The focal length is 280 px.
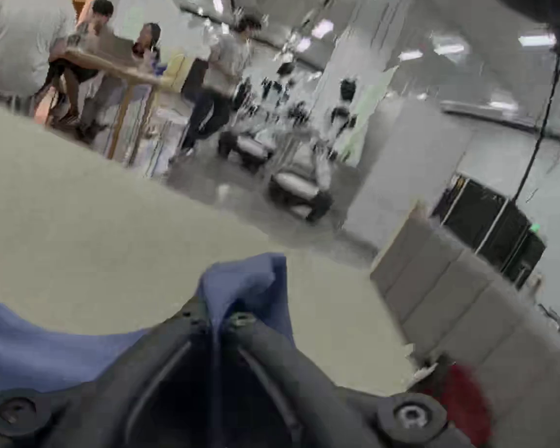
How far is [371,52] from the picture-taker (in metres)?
4.926

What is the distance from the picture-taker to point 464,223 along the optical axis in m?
3.603

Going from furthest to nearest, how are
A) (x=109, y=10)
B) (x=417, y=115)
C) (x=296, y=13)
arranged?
1. (x=296, y=13)
2. (x=417, y=115)
3. (x=109, y=10)

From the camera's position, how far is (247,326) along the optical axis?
9.2 centimetres

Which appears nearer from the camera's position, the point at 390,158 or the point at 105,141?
the point at 105,141

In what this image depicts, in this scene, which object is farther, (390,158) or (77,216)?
(390,158)

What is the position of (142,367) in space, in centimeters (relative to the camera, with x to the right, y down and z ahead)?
(-3.6, 4.3, 6.7)

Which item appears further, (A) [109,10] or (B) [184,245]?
(A) [109,10]

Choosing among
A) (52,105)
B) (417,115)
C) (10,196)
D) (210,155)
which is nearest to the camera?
(10,196)

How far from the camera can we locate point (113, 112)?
2.037 m

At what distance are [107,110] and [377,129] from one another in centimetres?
300.9

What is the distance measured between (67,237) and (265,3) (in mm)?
8578

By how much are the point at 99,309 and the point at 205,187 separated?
217.5 cm

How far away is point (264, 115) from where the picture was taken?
347.9 cm

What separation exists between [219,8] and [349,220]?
7.077 m

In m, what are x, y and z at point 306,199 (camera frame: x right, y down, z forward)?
(0.278, -0.246, 2.877)

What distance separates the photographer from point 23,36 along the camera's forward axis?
73.9 centimetres

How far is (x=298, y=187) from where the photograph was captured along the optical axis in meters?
2.887

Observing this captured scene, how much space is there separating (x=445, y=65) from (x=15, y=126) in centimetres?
857.7

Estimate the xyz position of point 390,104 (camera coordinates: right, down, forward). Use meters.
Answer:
(1.413, -1.381, 3.043)

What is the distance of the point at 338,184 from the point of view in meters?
3.645

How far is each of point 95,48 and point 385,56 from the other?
5524 millimetres

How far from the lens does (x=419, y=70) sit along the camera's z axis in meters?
6.100
